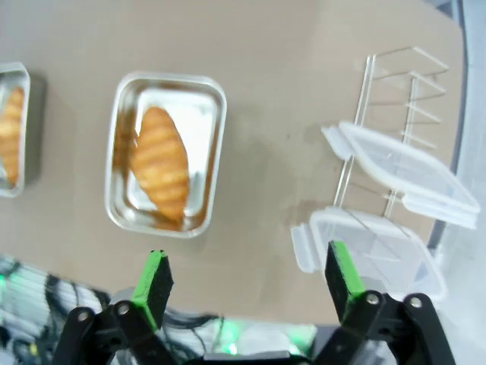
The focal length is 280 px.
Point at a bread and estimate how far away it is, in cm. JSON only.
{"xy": [159, 166], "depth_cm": 30.9}
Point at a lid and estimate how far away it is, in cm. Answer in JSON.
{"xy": [434, 194], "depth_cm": 21.6}
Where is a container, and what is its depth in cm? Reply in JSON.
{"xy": [193, 99], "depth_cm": 33.6}
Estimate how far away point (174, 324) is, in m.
0.561
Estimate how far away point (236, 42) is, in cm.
32.7
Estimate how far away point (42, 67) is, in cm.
30.6
